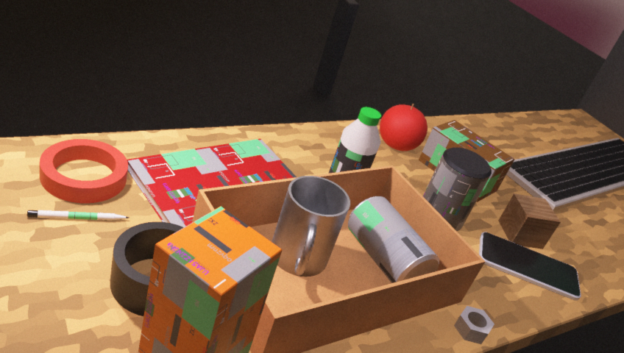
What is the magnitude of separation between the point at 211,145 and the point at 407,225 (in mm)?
333

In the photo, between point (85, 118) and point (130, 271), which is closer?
point (130, 271)

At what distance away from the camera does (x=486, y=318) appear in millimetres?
729

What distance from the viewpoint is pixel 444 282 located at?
0.708 meters

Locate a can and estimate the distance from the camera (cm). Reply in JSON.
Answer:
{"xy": [391, 240], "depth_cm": 73.9}

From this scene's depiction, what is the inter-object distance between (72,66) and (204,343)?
2547 mm

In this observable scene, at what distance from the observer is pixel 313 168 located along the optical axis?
93.3 cm

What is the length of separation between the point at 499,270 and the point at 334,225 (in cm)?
30.0

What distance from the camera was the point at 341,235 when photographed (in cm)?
81.2

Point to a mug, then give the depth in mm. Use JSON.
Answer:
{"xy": [310, 224], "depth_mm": 678}

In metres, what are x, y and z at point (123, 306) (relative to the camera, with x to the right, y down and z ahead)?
(-0.199, 0.137, 0.623)

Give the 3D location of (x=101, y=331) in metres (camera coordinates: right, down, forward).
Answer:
(-0.212, 0.155, 0.594)

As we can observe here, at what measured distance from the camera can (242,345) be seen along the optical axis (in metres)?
0.527

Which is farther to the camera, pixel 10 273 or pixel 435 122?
pixel 435 122

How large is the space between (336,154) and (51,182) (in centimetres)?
38.8

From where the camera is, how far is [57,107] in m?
2.420

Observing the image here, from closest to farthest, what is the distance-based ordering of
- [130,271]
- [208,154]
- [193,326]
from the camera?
[193,326], [130,271], [208,154]

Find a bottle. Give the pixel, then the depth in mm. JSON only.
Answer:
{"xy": [357, 143], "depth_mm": 840}

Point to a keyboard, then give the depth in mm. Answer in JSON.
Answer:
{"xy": [572, 173], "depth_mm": 1126}

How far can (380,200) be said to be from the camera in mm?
788

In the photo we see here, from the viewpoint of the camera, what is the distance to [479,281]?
0.818 meters
